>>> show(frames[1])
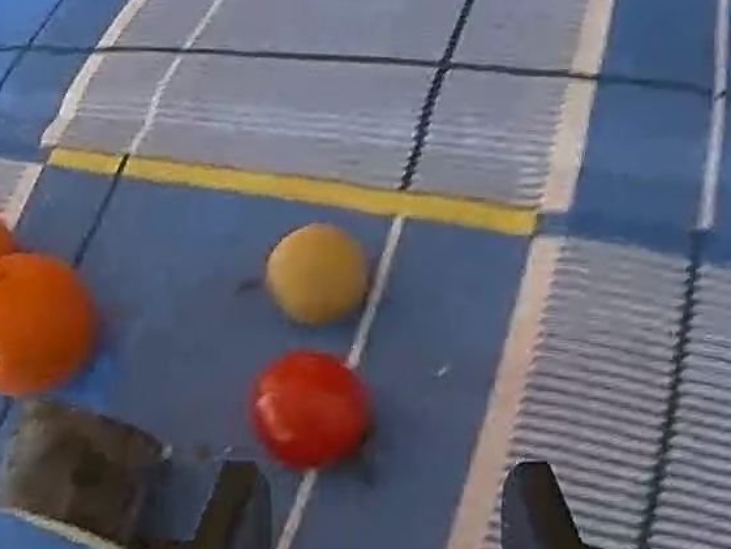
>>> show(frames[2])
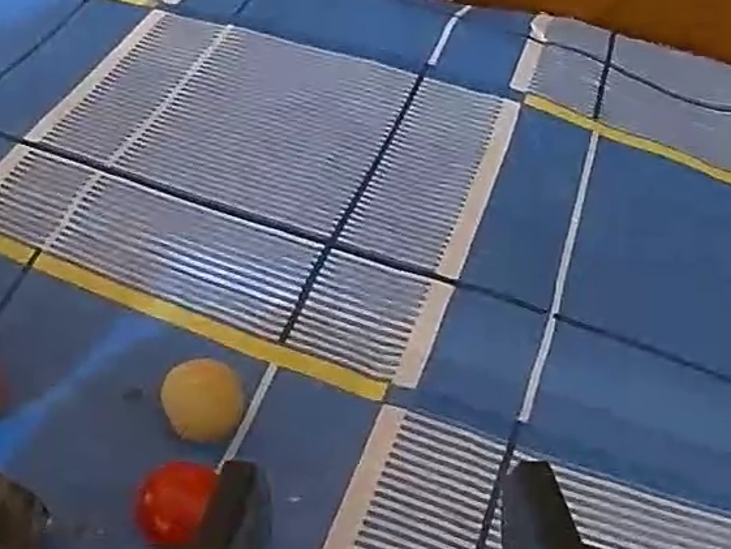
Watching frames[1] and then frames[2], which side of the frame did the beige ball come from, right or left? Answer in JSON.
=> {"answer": "right"}
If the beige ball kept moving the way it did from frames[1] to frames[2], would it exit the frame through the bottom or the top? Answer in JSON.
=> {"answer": "the bottom"}
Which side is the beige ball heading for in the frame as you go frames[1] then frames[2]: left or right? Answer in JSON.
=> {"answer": "left"}
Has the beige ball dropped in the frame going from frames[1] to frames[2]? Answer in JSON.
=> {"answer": "yes"}
